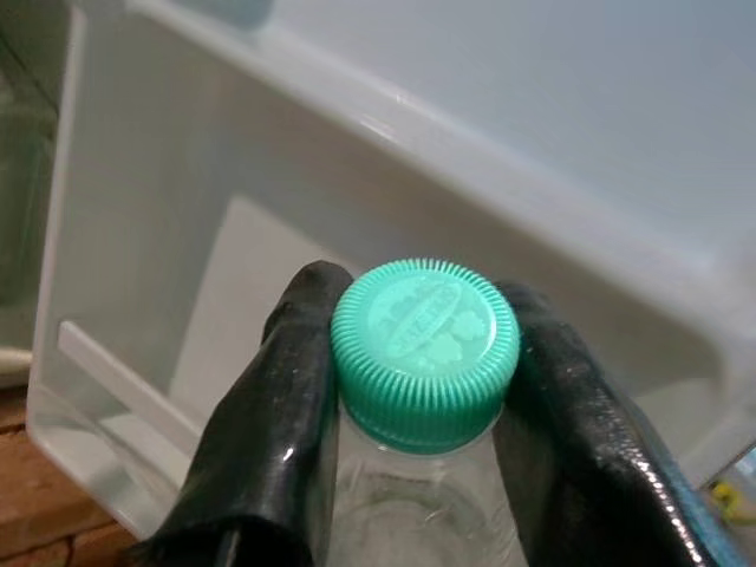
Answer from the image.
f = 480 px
Question: How wide is the teal ribbed cap where the fingers would close on it? No need to be exact. Don't use digits.
Answer: Three centimetres.

